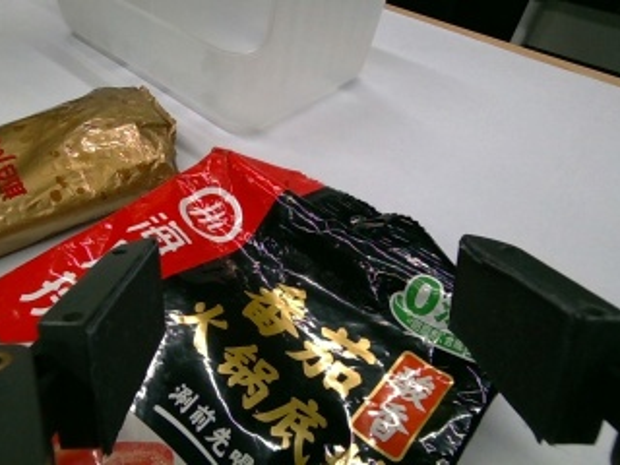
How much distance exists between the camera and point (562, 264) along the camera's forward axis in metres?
0.213

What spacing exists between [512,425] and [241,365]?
100mm

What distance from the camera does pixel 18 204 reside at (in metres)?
0.163

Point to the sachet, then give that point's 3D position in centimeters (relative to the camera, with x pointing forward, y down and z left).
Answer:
[297,320], at (14.5, 3.0, 0.5)

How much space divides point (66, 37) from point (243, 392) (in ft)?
1.092

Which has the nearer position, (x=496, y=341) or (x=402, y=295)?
(x=496, y=341)

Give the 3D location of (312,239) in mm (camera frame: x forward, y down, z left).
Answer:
(162, 3, -1)

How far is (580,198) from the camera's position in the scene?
251 millimetres

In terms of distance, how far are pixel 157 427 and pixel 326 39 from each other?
220mm

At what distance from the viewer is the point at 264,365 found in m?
0.128

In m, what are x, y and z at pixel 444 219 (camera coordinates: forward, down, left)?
(0.223, -0.006, -0.068)

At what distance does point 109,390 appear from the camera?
0.216 feet

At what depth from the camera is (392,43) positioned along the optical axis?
37.1 centimetres

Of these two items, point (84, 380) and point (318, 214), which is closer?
point (84, 380)

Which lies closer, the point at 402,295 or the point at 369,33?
the point at 402,295

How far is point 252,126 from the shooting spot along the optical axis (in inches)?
9.80

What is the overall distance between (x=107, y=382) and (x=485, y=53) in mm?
404

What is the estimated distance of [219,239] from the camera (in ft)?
0.534
